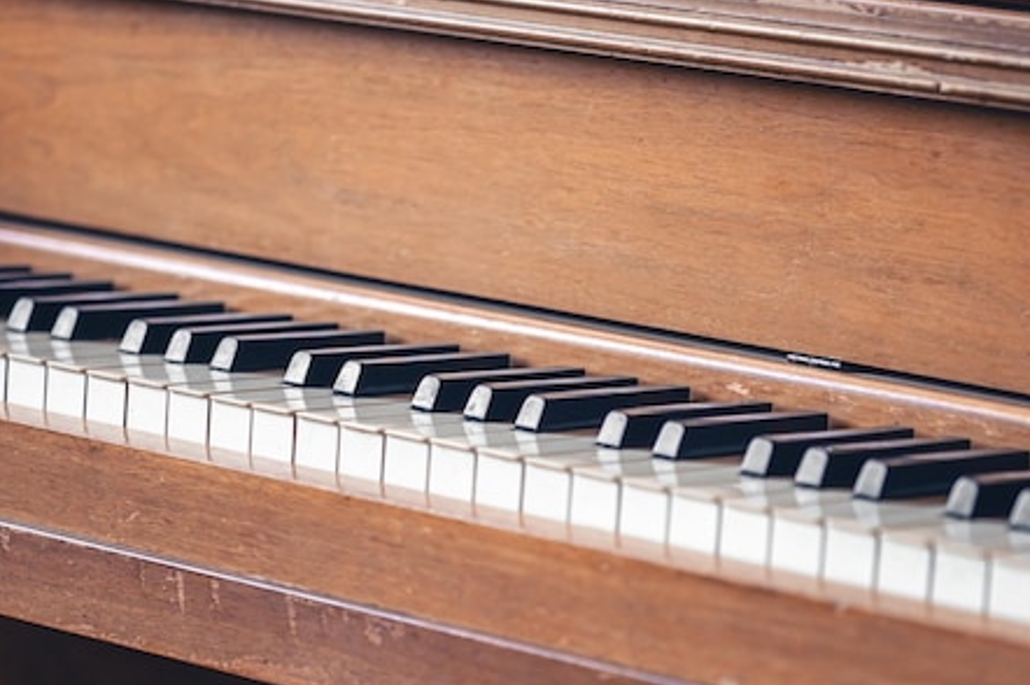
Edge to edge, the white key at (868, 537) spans 2.4 centimeters.
